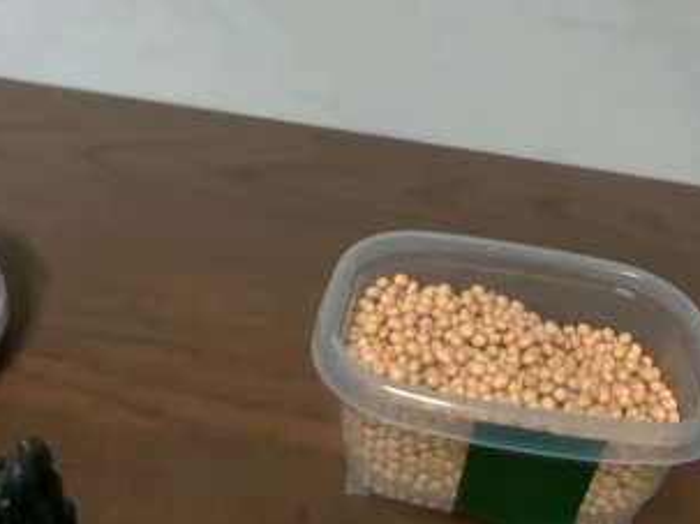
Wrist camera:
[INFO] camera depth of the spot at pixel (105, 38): 24.1 in.
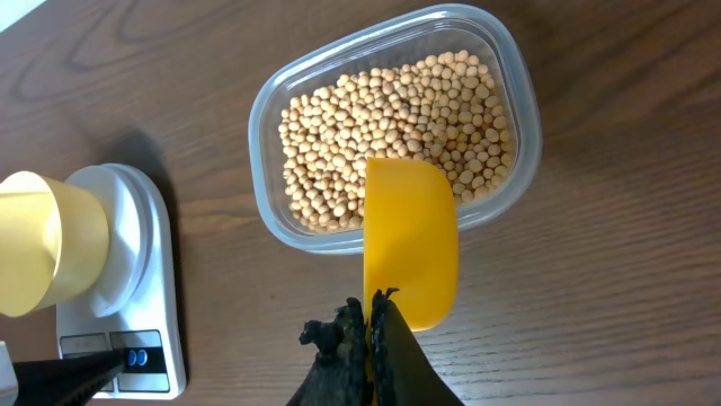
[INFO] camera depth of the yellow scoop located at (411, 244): 4.2 in.
